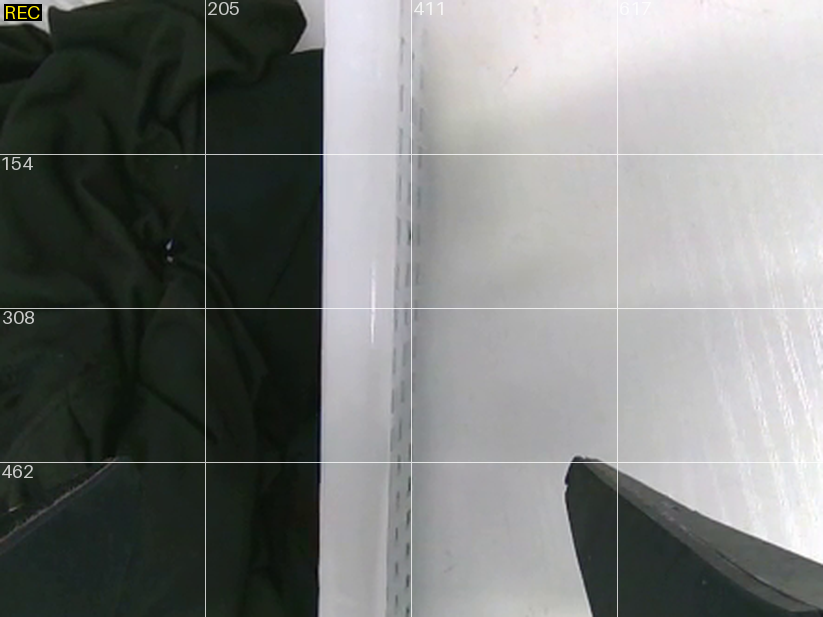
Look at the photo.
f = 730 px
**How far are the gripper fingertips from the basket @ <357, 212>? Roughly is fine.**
0.05 m.

